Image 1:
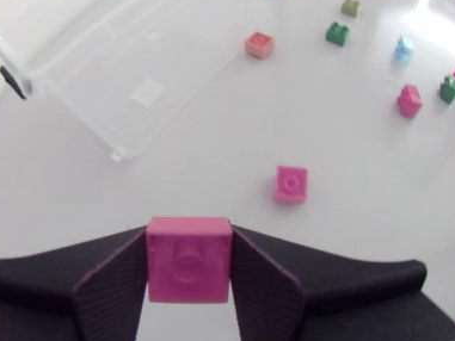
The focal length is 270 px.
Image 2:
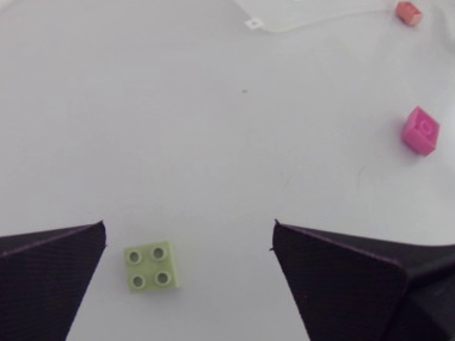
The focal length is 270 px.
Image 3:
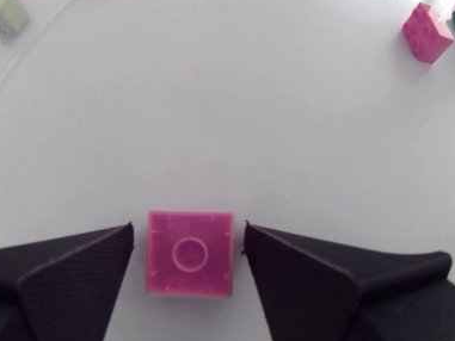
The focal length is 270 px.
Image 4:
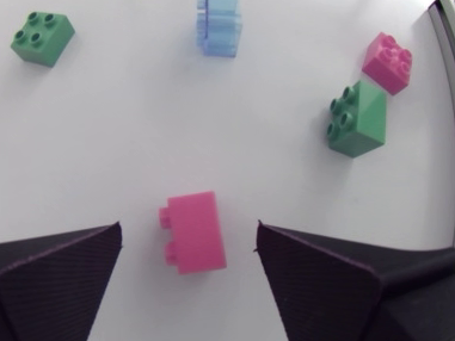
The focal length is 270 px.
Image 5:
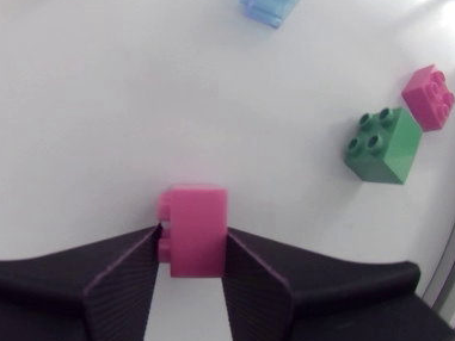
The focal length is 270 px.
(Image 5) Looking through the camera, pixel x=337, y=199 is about 13.4 cm away.
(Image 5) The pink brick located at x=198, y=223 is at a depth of 9.3 cm.
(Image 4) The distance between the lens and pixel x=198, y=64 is 15.0 cm.
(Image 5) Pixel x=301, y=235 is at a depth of 13.1 cm.
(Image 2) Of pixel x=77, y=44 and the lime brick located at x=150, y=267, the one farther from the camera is pixel x=77, y=44.
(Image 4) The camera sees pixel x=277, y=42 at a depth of 16.0 cm.
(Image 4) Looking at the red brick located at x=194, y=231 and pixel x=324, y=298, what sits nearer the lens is pixel x=324, y=298.
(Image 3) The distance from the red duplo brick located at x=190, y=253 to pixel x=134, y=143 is 6.2 cm.
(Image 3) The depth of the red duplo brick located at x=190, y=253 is 9.6 cm.
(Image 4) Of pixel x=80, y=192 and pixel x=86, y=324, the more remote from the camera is pixel x=80, y=192.
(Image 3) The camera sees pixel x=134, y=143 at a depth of 12.5 cm.
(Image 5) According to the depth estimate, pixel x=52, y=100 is 10.5 cm from the camera.
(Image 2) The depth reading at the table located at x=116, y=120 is 21.8 cm.
